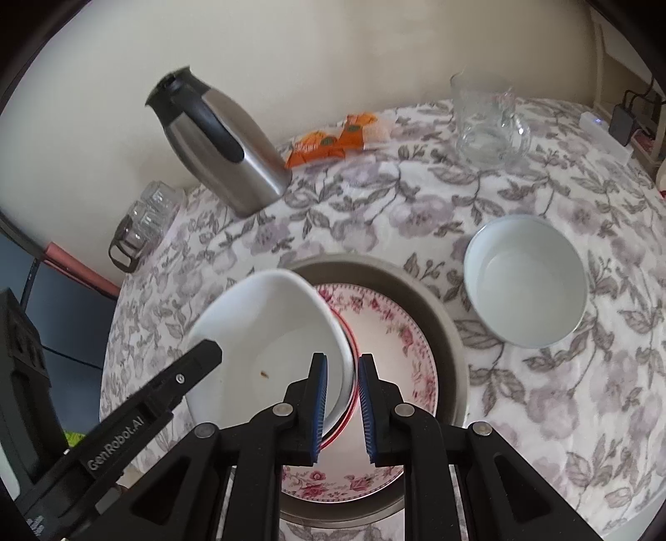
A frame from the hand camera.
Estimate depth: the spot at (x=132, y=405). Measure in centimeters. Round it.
Close to 7 centimeters.
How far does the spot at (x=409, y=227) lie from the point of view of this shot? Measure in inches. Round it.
The camera is 11 inches from the spot at (x=409, y=227).
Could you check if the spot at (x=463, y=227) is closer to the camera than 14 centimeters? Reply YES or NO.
NO
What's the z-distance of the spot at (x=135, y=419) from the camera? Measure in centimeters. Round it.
It's about 7 centimeters away.
